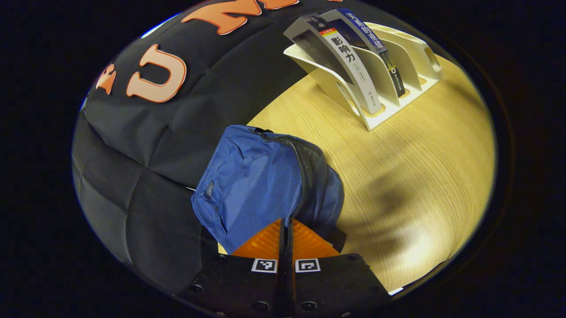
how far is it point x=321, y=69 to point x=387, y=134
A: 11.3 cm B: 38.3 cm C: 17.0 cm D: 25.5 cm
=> C
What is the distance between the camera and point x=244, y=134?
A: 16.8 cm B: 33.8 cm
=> B
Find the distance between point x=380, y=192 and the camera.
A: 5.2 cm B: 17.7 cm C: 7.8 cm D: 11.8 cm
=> B
